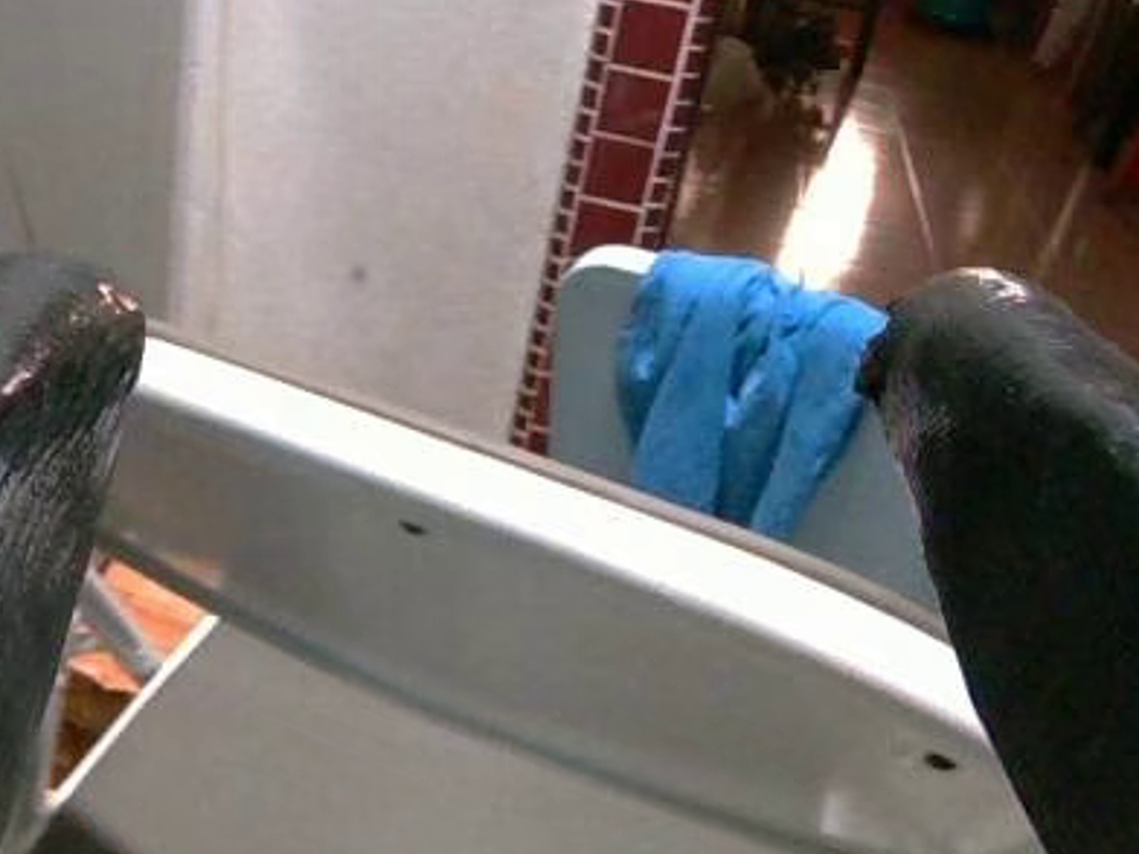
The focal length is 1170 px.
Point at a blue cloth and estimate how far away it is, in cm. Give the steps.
Position in the image: (733, 361)
Edges: (621, 346), (850, 430)
Span in the image = √((850 − 621)² + (430 − 346)²) = 244 px
Physical span ≈ 13.1 cm
Distance = focal length × physical span ÷ span in the image = 1170 × 13.1 ÷ 244 = 62.8 cm
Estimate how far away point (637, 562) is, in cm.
30.5
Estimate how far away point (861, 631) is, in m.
0.298
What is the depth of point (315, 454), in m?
0.323
